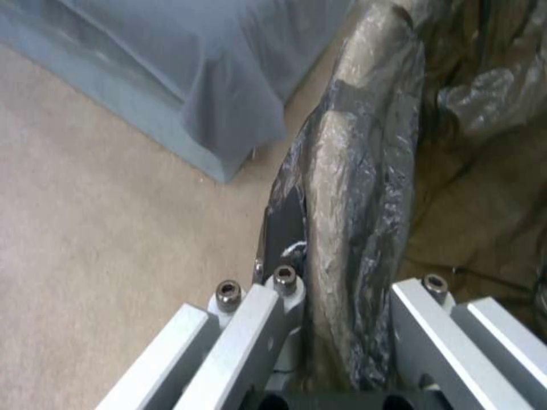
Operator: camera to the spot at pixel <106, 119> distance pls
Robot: It's roughly 76.3 centimeters from the lens.
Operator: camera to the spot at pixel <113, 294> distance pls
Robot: It's roughly 53.1 centimeters from the lens.
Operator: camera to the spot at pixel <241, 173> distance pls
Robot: It's roughly 66.5 centimeters from the lens.
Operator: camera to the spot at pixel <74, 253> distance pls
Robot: It's roughly 57.5 centimeters from the lens.
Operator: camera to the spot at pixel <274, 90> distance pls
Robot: It's roughly 54.6 centimeters from the lens.
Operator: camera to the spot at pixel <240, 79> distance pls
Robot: It's roughly 43.4 centimeters from the lens.
